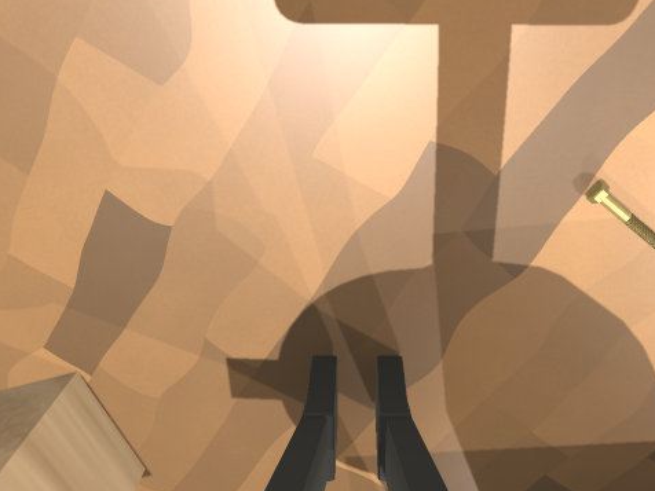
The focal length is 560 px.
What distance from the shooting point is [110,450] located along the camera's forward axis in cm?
17.5

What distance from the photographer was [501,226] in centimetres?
13.5

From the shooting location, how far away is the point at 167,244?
0.148 meters

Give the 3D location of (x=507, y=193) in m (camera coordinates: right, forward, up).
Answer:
(0.043, 0.131, 0.013)

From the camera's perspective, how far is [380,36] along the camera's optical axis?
4.68 inches

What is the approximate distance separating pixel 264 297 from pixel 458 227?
55 millimetres

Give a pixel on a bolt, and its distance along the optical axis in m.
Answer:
[625, 215], 0.127 m

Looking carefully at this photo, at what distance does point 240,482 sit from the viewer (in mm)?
187

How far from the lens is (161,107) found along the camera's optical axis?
131 mm

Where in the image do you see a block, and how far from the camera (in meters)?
(24, 486), 0.144 meters

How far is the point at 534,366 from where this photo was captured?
6.04 inches

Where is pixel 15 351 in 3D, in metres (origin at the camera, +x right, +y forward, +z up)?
(-0.091, 0.170, -0.031)

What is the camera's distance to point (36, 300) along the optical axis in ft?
0.527
